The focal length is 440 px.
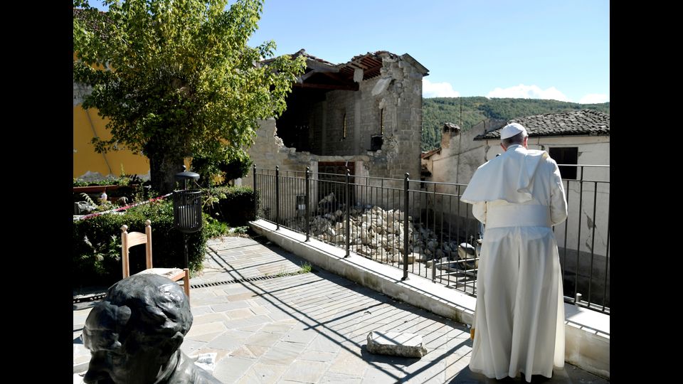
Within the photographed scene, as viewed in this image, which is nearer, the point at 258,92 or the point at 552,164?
the point at 552,164

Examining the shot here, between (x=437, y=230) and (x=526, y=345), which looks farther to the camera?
(x=437, y=230)

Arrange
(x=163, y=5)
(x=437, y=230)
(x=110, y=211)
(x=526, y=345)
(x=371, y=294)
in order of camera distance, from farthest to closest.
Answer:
(x=437, y=230) > (x=163, y=5) > (x=110, y=211) > (x=371, y=294) > (x=526, y=345)

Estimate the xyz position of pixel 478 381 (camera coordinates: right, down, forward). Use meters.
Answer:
(1.03, 1.43, 3.35)

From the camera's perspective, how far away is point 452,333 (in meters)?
4.26

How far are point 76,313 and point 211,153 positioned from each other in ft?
16.5

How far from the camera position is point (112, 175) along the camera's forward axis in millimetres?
14500

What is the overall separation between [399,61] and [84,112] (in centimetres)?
1147

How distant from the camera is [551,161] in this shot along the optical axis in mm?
3217

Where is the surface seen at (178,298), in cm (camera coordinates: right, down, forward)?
(-57, 37, 154)

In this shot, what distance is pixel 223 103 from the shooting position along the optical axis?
28.4 feet

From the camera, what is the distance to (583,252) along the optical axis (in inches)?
497

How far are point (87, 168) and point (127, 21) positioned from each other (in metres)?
7.29

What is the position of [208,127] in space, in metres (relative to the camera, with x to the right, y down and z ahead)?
(-2.69, -1.31, 8.98)

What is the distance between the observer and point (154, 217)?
652 centimetres

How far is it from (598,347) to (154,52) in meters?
8.41

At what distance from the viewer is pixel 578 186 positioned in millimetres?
12648

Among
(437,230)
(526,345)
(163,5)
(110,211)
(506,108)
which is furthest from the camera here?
(506,108)

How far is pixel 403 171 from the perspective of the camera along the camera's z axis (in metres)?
18.4

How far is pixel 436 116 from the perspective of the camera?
44031 millimetres

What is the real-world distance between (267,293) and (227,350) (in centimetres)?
175

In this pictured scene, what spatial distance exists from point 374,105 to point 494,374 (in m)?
16.7
